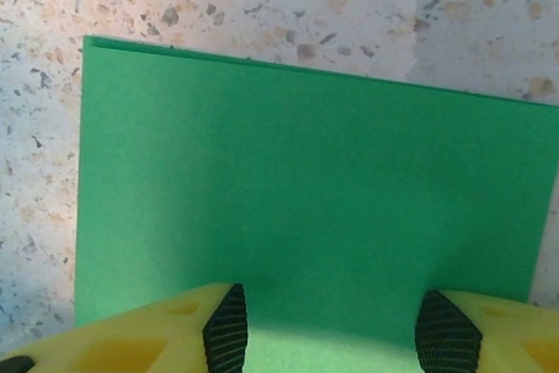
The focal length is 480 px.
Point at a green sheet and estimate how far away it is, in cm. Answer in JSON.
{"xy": [337, 193], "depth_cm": 9.0}
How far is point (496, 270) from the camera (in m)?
0.085
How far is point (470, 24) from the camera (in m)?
0.079
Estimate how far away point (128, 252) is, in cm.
10.7
